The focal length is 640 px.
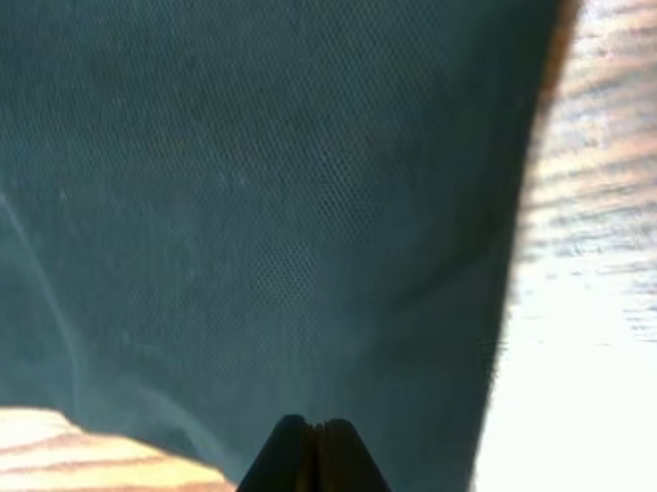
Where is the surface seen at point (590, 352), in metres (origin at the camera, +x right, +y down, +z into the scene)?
(0.057, 0.023, 0.142)

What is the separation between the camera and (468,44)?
12.0 cm

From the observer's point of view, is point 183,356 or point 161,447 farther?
point 161,447

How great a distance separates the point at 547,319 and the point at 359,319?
0.137 ft

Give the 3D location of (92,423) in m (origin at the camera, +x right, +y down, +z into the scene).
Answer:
(-0.078, 0.059, 0.213)

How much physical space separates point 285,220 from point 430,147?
3.7 centimetres

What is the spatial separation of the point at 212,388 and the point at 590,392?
0.316ft

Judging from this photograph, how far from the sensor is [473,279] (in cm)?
14.2

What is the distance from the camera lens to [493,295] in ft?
0.474

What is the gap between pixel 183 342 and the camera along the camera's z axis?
0.174 metres

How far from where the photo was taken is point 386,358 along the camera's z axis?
0.508 ft

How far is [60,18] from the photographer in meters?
0.143

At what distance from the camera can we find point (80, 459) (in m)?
0.239

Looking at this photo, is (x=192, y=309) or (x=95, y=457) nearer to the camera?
(x=192, y=309)

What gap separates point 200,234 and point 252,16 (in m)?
0.054

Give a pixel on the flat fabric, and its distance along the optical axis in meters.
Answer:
[141,121], 0.146 meters

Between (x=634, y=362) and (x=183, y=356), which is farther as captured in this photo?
(x=183, y=356)

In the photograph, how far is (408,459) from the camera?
6.63 inches
